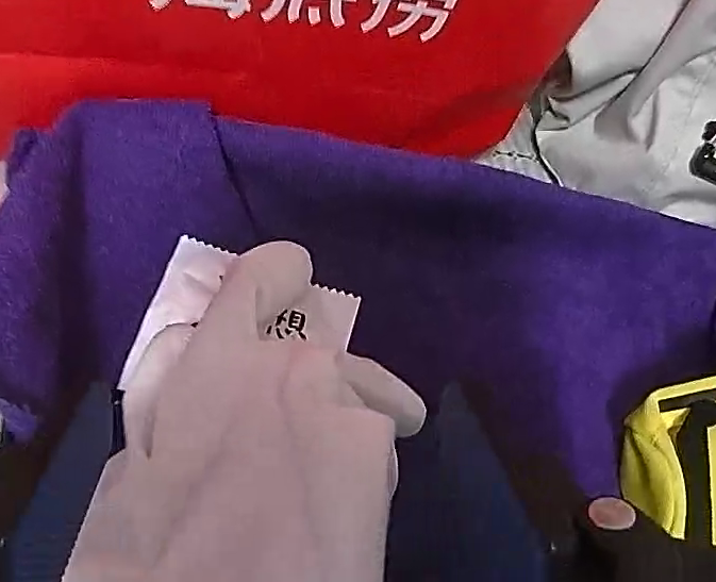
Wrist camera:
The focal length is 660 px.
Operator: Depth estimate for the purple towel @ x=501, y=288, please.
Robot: 26.5cm
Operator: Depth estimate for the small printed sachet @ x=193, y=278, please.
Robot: 20.6cm
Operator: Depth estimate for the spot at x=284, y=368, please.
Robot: 16.3cm
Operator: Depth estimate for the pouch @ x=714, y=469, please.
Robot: 21.7cm
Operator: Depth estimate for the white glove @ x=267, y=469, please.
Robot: 14.6cm
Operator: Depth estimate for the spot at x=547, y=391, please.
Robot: 25.1cm
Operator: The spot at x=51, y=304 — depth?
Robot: 16.4cm
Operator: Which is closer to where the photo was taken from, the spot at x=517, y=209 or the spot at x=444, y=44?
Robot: the spot at x=444, y=44
